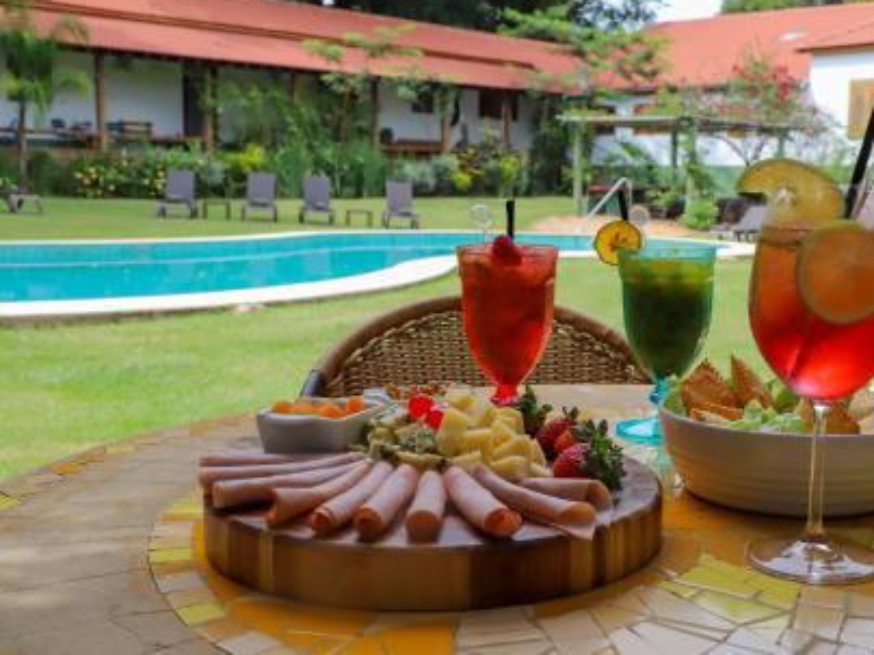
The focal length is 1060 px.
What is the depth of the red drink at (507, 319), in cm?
133.6
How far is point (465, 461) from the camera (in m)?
0.992
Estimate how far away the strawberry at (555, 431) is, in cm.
111.9
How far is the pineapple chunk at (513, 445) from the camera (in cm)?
102.6
